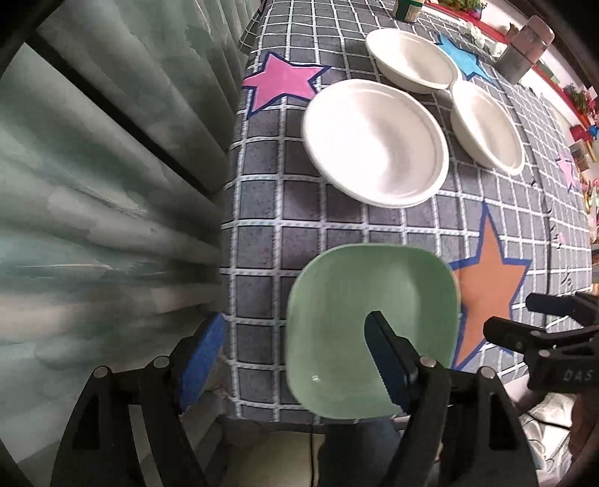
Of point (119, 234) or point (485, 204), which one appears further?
point (119, 234)

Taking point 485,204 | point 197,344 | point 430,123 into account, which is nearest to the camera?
point 197,344

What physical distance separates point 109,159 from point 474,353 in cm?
52.5

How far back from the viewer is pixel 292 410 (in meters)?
0.185

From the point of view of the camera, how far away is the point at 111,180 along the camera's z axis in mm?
254

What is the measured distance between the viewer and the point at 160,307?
0.386 m

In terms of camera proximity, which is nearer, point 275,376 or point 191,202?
point 275,376

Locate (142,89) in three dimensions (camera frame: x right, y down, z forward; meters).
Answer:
(-0.272, -0.291, 0.256)

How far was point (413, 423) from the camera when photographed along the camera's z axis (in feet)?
0.145

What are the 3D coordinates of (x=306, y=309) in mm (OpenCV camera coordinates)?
(7, 43, 178)

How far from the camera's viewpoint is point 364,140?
0.666 ft

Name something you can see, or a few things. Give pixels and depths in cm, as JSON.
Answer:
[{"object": "green bowl", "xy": [345, 318], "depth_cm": 18.4}]

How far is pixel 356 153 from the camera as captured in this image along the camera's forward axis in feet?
0.664

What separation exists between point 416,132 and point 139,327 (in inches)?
19.51

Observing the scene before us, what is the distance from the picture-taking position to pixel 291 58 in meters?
0.214

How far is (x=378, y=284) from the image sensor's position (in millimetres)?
184

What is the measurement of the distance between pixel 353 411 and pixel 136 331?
37.6cm

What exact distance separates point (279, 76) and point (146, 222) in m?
0.320
